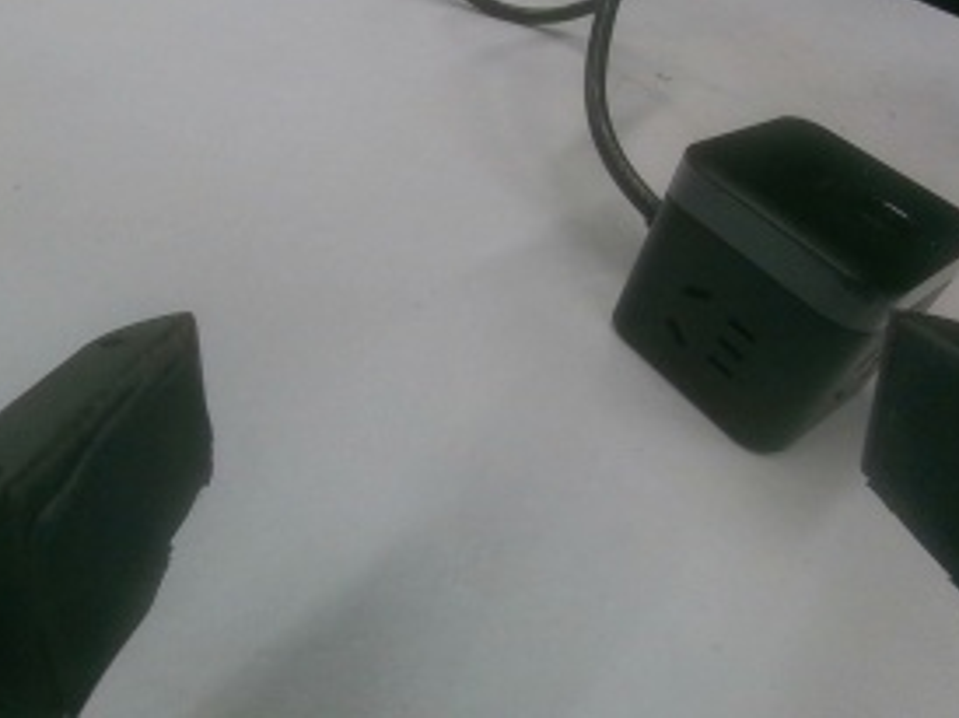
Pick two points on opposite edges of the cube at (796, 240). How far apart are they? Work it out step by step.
Real size ≈ 7.8 cm
Endpoints: (674, 384), (870, 155)
Apparent size = √((870 − 674)² + (384 − 155)²) = 301 px
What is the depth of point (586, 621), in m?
0.152
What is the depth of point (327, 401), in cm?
17.9
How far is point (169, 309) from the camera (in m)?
0.189
